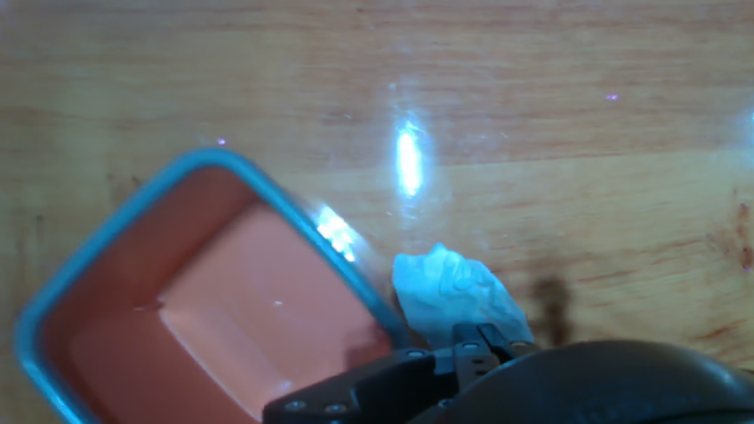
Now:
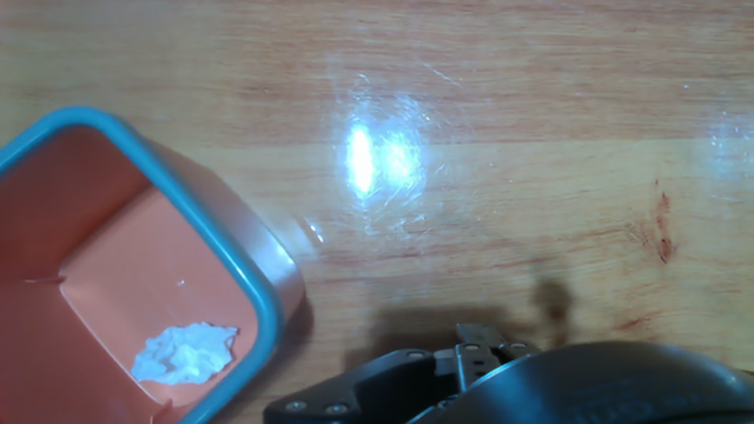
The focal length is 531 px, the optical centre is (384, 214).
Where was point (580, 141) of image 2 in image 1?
[657, 153]
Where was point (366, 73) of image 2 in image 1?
[444, 95]
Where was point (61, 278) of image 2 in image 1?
[160, 304]
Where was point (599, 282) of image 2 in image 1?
[682, 291]
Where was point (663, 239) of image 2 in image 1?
[745, 248]
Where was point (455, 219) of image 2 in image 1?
[536, 234]
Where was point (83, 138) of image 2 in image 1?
[209, 174]
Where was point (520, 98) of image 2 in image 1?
[596, 113]
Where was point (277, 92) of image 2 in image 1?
[357, 117]
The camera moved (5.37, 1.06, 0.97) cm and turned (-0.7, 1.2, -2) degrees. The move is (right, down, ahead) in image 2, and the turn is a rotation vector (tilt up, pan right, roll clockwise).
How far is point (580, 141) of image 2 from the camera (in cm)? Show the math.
In image 1: (657, 153)
Lens distortion: small
With the camera's turn undone = (657, 153) rotated by (0.7, -1.2, 2) degrees = (645, 156)
Shift in x = 645 - 580 = 65 px
Pixels from centre = 645 - 384 = 261 px
Depth = (focal length * move right - pixels from centre * move ahead) / shift = (531 * 5.37 - 261 * 0.97) / 65 = (2851.47 - 253.17) / 65 = 2598.3 / 65 = 40.0 cm
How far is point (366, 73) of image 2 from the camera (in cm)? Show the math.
In image 1: (444, 95)
Lens distortion: small
With the camera's turn undone = (444, 95) rotated by (0.7, -1.2, 2) degrees = (437, 90)
Shift in x = 437 - 366 = 71 px
Pixels from centre = 437 - 384 = 53 px
Depth = (focal length * move right - pixels from centre * move ahead) / shift = (531 * 5.37 - 53 * 0.97) / 71 = (2851.47 - 51.41) / 71 = 2800.06 / 71 = 39.4 cm
